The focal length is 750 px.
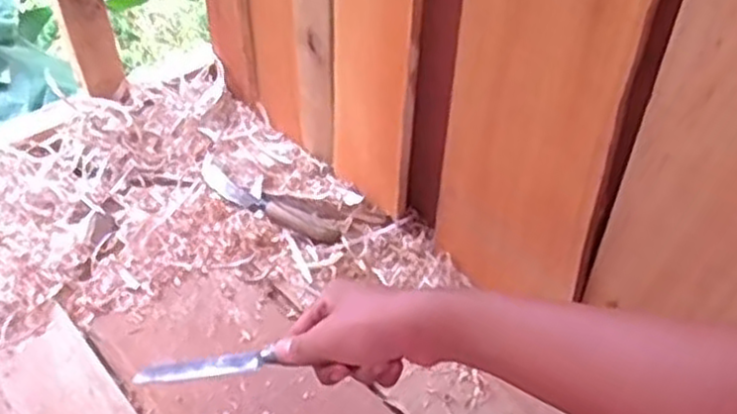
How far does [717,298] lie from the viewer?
547 mm

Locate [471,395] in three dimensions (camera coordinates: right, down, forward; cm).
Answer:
(9.5, 17.4, 69.5)

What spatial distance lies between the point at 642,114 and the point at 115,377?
1.719 ft

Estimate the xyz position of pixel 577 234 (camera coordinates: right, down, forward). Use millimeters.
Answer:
(172, 22, 621)

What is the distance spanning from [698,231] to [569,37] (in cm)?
16.7

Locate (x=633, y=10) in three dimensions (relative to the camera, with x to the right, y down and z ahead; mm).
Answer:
(176, -131, 500)

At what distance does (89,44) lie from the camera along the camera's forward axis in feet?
3.053

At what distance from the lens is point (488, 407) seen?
68.5 centimetres

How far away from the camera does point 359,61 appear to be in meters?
0.774

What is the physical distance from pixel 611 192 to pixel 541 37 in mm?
130

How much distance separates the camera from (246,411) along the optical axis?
696mm

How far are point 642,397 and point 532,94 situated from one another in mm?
252

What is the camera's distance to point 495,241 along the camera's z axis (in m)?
0.723

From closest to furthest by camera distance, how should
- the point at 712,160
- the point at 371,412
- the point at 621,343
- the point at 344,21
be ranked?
the point at 621,343 → the point at 712,160 → the point at 371,412 → the point at 344,21

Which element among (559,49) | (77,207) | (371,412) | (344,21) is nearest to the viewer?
(559,49)

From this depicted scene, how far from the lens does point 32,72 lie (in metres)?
1.898

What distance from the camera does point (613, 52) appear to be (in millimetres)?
523

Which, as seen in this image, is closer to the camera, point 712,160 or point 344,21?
point 712,160

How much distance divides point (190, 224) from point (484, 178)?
34.6 cm

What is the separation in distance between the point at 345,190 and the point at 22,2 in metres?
1.350

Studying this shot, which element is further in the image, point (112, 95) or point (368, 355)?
point (112, 95)

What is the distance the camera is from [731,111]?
0.482 metres

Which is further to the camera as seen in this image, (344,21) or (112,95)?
(112,95)
